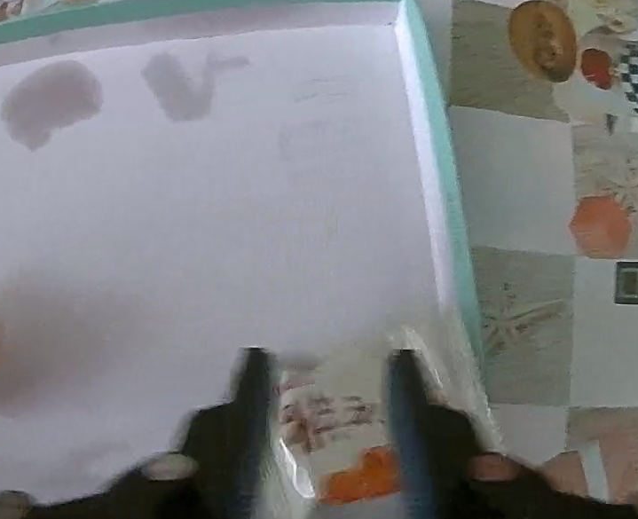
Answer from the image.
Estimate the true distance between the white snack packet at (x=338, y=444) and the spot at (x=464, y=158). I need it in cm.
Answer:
13.7cm.
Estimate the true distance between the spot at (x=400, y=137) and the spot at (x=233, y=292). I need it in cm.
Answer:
10.0cm.
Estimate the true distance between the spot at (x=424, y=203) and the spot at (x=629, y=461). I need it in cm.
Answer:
14.6cm.
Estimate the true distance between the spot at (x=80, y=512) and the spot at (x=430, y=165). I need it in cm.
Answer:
19.8cm.
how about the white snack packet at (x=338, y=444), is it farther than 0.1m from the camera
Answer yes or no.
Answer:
Yes.
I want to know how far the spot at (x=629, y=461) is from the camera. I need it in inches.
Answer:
7.6in.
